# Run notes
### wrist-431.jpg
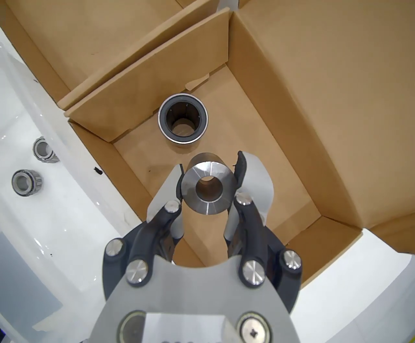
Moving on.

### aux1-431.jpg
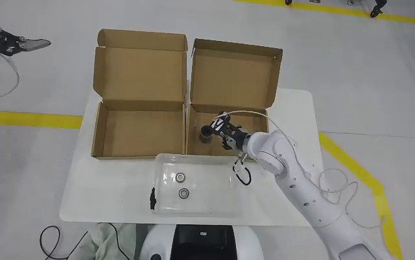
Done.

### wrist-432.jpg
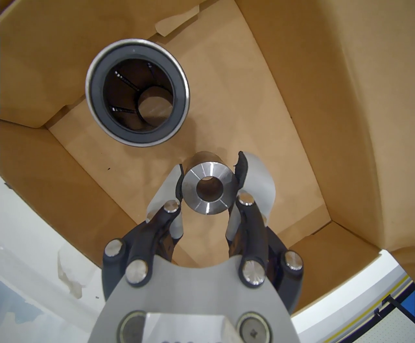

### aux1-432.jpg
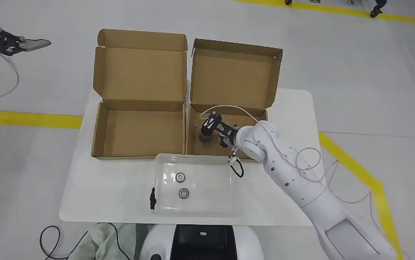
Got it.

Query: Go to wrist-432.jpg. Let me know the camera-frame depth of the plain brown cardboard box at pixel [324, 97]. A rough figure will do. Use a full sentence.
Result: From the lens, the plain brown cardboard box at pixel [324, 97] is about 11 cm away.
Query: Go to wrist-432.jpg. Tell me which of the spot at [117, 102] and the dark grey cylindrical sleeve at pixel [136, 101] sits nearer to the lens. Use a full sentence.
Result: From the camera's viewpoint, the closer of the spot at [117, 102] and the dark grey cylindrical sleeve at pixel [136, 101] is the spot at [117, 102].
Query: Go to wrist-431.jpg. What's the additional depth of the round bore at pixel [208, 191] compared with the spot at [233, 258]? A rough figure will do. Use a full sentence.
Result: The round bore at pixel [208, 191] is farther from the camera than the spot at [233, 258] by 5 cm.
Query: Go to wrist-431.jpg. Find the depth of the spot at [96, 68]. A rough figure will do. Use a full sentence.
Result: The image puts the spot at [96, 68] at a depth of 21 cm.
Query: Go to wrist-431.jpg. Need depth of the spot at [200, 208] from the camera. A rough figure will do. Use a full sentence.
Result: The range from the camera to the spot at [200, 208] is 11 cm.
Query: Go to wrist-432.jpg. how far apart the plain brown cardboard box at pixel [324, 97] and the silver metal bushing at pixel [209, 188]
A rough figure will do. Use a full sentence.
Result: As the crow flies, the plain brown cardboard box at pixel [324, 97] to the silver metal bushing at pixel [209, 188] is 11 cm.
